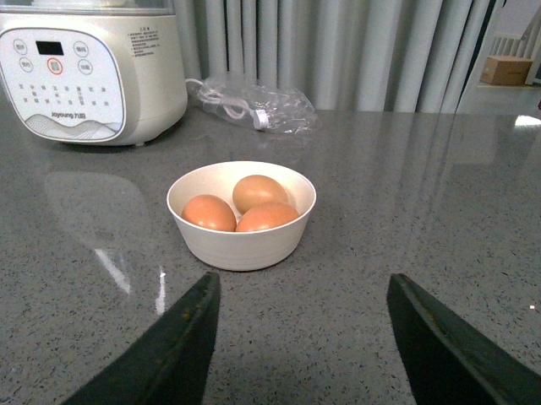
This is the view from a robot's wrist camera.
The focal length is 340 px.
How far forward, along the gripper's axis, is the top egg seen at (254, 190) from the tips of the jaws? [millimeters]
About 179 millimeters along the axis.
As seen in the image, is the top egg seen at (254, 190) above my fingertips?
Yes.
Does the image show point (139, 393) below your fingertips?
Yes.
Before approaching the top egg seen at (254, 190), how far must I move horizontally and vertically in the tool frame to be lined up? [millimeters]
In gripper coordinates, pointing the fingers straight at the top egg seen at (254, 190) calls for a shift of 23 millimeters left and 62 millimeters down.
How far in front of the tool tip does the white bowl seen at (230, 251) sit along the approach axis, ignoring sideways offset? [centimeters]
The white bowl seen at (230, 251) is 11.0 centimeters ahead.
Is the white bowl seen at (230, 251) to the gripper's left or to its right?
Pretty sure it's left.
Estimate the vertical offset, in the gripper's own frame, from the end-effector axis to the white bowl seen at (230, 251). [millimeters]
For the arm to point straight at the white bowl seen at (230, 251), its up/down shift in gripper coordinates is 73 millimeters down.
